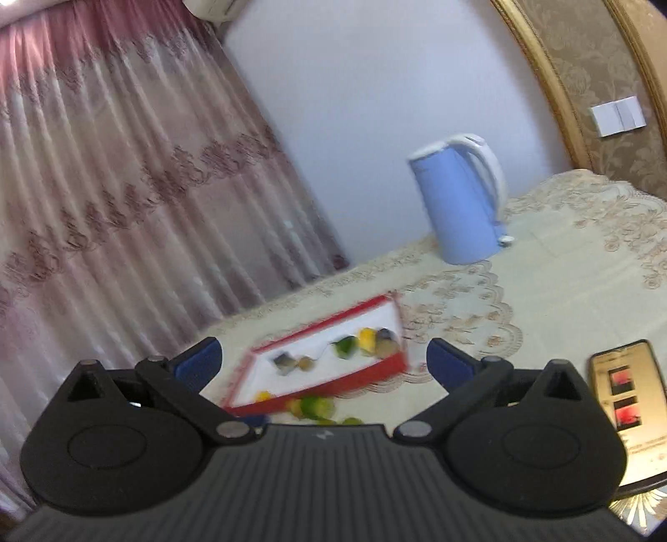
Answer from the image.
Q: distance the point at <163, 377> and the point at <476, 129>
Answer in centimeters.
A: About 119.8cm.
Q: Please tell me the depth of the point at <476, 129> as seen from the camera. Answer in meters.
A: About 0.965m.
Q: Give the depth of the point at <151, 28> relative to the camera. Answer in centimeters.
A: About 117.3cm.
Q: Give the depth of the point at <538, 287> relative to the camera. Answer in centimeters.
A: About 37.6cm.
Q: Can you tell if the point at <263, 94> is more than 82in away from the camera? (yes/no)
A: No.
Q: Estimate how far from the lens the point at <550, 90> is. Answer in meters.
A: About 0.602m.
